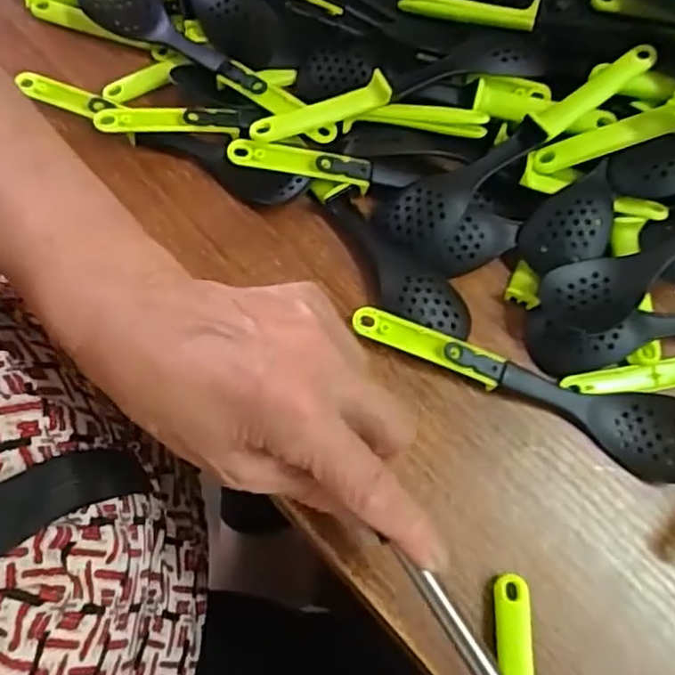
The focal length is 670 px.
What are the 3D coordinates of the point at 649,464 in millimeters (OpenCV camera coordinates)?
(150, 61, 331)

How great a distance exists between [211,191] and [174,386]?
0.510 feet

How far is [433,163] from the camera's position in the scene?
1.180 ft

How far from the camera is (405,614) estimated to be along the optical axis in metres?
0.302

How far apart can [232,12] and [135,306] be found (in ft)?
0.685

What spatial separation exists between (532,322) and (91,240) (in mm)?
219

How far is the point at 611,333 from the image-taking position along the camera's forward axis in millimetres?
332

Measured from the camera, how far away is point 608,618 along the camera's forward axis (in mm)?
310

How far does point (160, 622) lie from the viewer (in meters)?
0.367

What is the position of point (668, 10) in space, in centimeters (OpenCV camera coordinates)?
(18.3, -18.2, 37.2)

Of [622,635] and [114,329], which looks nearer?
[114,329]

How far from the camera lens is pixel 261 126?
343mm

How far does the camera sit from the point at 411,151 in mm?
357

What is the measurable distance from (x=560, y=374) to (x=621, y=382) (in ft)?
0.097

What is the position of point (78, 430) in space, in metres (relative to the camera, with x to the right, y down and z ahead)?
(-0.119, 0.043, 0.303)

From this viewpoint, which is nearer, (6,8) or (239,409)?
(239,409)

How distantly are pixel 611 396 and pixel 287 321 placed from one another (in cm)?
17.9

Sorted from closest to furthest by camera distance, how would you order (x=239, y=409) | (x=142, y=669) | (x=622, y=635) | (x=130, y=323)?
(x=239, y=409) → (x=130, y=323) → (x=622, y=635) → (x=142, y=669)

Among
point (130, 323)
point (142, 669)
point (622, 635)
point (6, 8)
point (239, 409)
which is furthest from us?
point (6, 8)

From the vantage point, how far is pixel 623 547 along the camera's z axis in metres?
0.321

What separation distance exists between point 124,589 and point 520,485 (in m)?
0.191

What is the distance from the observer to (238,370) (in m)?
0.235

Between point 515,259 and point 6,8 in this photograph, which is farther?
point 6,8
